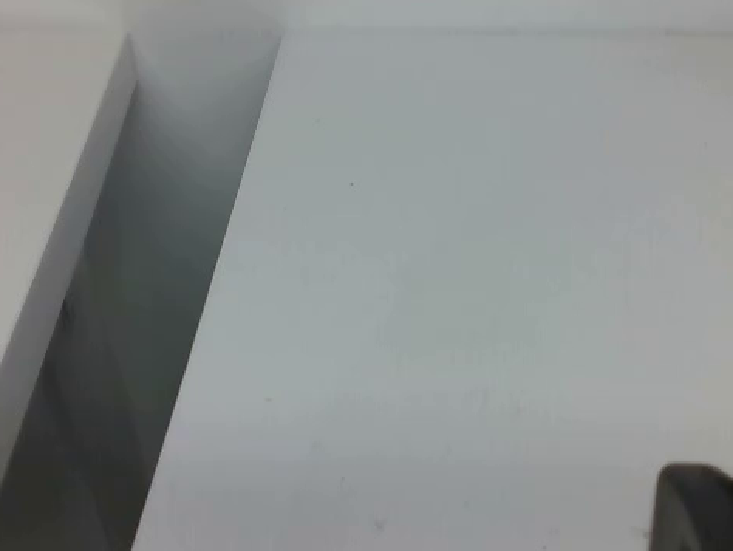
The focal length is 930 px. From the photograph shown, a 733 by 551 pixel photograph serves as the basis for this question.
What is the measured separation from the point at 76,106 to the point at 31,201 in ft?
0.333

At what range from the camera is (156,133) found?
682mm

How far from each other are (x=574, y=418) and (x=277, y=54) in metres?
0.375

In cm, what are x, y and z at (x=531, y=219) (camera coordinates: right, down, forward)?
(7.9, -2.7, 45.2)

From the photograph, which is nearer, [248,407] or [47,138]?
[248,407]

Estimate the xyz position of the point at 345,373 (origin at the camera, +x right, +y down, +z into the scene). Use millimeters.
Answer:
(-8, 39, 370)

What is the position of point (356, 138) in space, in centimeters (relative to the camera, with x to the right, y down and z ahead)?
(-0.6, -7.5, 51.4)

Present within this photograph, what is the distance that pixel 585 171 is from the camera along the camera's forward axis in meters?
0.484

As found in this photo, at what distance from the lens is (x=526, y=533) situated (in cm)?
31.1

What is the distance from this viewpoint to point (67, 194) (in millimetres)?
491

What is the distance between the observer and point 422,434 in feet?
1.131

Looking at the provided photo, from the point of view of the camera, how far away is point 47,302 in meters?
0.447

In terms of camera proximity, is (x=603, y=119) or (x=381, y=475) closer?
(x=381, y=475)

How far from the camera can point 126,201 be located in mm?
722

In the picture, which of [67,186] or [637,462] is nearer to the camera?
[637,462]

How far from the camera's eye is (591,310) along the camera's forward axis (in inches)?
15.72

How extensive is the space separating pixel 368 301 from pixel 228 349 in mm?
65

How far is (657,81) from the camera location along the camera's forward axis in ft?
1.834

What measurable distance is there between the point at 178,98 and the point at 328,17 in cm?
12.5

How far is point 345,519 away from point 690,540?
23.3 cm

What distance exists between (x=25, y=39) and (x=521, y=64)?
1.087 ft
